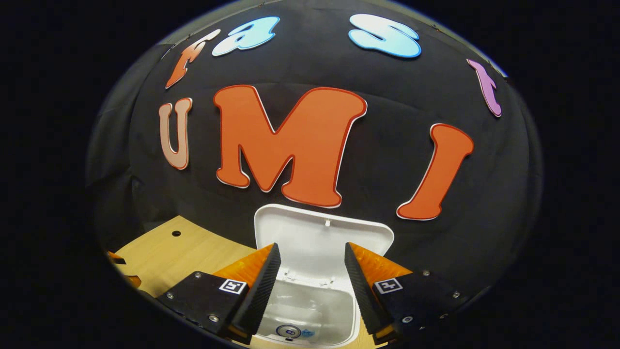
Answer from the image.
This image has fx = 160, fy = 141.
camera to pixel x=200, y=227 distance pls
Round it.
64 centimetres
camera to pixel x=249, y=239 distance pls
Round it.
54 centimetres
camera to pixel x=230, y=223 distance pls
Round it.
51 centimetres
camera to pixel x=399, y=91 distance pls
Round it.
23 centimetres
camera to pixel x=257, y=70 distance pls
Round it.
25 centimetres
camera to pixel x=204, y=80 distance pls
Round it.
27 centimetres
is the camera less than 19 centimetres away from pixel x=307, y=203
no
